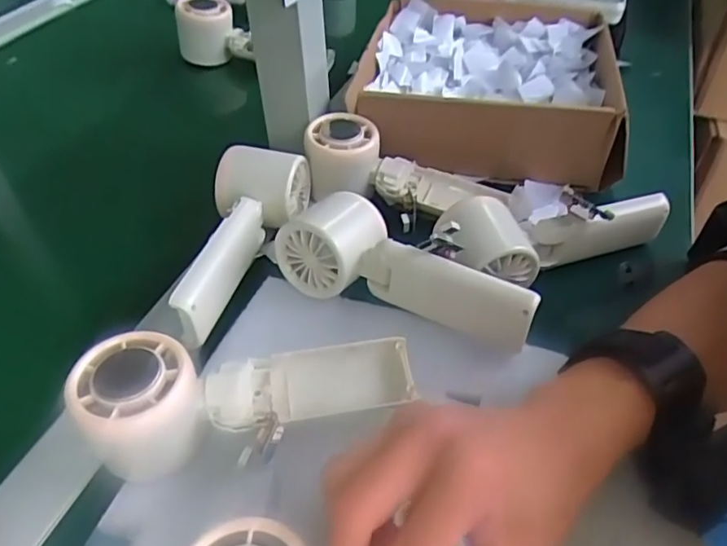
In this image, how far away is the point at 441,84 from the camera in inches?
21.40

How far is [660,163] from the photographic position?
2.251ft

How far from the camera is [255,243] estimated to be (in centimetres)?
40.3

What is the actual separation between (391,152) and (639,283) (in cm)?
20.5

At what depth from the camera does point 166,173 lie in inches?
21.62

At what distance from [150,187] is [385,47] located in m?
0.254

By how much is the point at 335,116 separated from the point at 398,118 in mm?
49

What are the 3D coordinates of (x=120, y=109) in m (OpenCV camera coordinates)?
(-0.280, -0.189, 0.703)

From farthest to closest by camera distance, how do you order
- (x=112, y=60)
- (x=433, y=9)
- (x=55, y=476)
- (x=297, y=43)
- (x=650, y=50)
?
(x=112, y=60) → (x=650, y=50) → (x=433, y=9) → (x=297, y=43) → (x=55, y=476)

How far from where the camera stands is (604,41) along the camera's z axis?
0.561 metres

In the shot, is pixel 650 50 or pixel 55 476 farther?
pixel 650 50

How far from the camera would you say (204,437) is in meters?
0.307

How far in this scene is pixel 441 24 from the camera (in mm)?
576

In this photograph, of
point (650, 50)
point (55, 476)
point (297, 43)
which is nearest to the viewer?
point (55, 476)

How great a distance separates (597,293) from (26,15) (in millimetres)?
712

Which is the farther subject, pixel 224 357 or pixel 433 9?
pixel 433 9

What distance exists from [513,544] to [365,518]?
0.055 m

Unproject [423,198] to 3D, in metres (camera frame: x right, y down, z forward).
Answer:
(0.048, -0.060, 0.471)

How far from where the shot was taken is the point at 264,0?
1.315ft

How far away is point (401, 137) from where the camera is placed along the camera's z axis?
44.7 cm

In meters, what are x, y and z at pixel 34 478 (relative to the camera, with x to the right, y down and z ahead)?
(-0.164, 0.103, 0.308)

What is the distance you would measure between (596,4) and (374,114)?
428 mm
